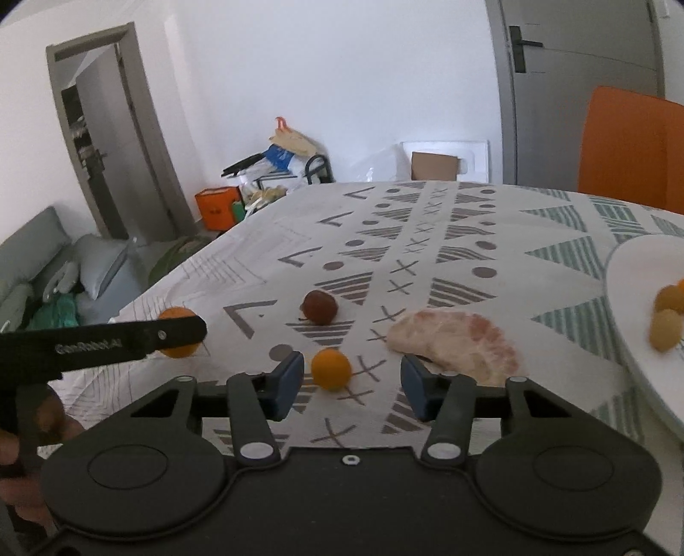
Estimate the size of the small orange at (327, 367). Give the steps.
True size: about 2.4 cm
Edges: (313, 358), (348, 381)
Apparent size = sqrt((348 - 313)^2 + (381 - 358)^2) = 42 px
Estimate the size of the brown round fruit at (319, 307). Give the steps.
True size: about 2.5 cm
Edges: (304, 300), (335, 315)
Apparent size = sqrt((335 - 304)^2 + (315 - 300)^2) = 34 px
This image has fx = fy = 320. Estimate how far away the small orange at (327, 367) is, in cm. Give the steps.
Distance from the camera = focal length * true size / apparent size = 320 * 2.4 / 42 = 18.3 cm
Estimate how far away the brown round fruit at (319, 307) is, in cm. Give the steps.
Distance from the camera = focal length * true size / apparent size = 320 * 2.5 / 34 = 23.5 cm
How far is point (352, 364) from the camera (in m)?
0.195
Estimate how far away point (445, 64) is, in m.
1.221
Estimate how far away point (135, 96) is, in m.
1.875
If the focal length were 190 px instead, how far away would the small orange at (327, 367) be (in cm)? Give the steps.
Distance from the camera = focal length * true size / apparent size = 190 * 2.4 / 42 = 10.9 cm
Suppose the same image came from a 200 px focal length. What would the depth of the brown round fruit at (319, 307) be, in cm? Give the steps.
Distance from the camera = focal length * true size / apparent size = 200 * 2.5 / 34 = 14.7 cm
